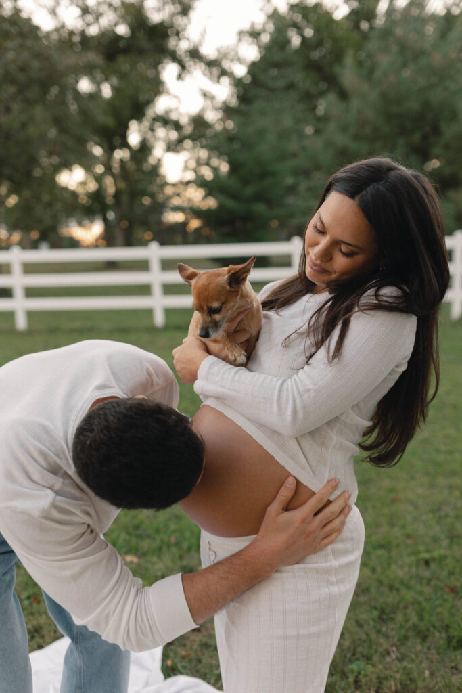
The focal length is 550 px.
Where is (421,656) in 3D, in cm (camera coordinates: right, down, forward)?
(100, 162, 289)

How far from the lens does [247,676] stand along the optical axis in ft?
5.86

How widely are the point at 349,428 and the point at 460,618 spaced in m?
2.05

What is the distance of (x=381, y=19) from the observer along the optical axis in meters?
23.3

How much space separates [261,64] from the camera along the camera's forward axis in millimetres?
29328

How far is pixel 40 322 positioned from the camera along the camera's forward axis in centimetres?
1213

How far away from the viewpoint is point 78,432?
153 centimetres

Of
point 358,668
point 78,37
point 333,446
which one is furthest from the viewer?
point 78,37

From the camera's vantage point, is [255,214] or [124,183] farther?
[124,183]

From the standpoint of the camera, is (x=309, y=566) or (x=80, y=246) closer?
(x=309, y=566)

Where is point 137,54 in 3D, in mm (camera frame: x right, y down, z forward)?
(-3977, -12435, 23484)

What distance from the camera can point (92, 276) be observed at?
37.3ft

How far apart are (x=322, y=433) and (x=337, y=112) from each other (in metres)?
22.4

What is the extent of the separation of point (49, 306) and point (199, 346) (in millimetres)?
9739

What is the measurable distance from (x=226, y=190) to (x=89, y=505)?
21333 millimetres

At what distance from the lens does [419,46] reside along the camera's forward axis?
20.6m

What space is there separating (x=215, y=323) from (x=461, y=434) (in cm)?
416

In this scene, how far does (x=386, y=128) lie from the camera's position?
2033 centimetres

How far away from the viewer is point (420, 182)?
172 cm

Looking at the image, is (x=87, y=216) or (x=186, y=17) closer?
(x=186, y=17)

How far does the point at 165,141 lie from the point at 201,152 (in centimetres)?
201

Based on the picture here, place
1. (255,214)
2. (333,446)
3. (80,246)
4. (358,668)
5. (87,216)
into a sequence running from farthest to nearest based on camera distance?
(80,246)
(87,216)
(255,214)
(358,668)
(333,446)

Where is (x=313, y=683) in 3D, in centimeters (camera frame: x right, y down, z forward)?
(27, 111, 183)
